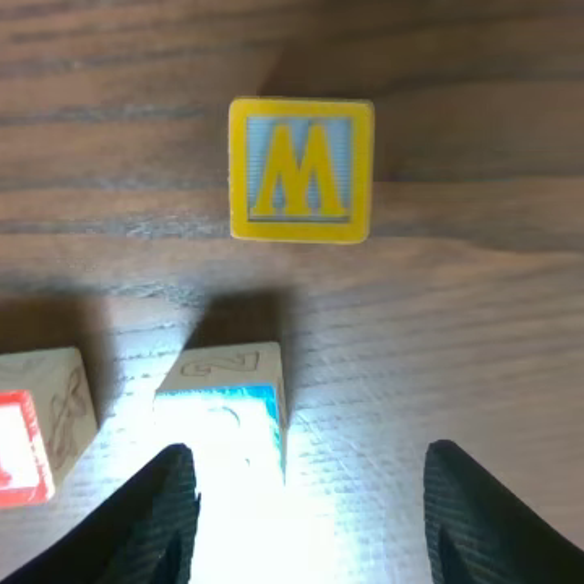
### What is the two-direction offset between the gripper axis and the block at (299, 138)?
left: 0.001 metres; up: 0.054 metres

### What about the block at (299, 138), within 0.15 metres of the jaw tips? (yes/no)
yes

